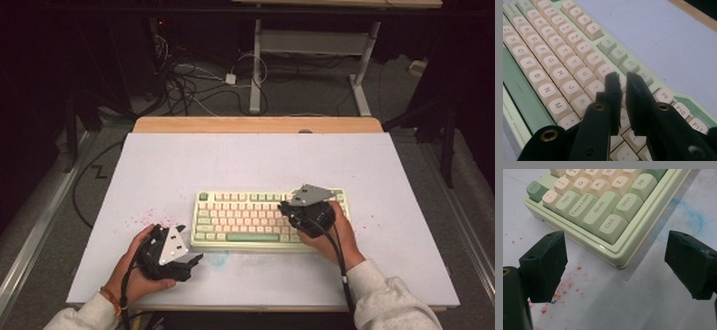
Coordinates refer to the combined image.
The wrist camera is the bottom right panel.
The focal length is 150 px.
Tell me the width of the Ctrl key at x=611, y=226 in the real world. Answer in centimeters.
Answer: 1.7
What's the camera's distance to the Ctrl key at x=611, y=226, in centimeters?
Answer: 11.3
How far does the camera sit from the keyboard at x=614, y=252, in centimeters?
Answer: 11.2
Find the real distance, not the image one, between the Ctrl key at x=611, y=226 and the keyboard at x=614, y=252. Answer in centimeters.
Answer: 2.0
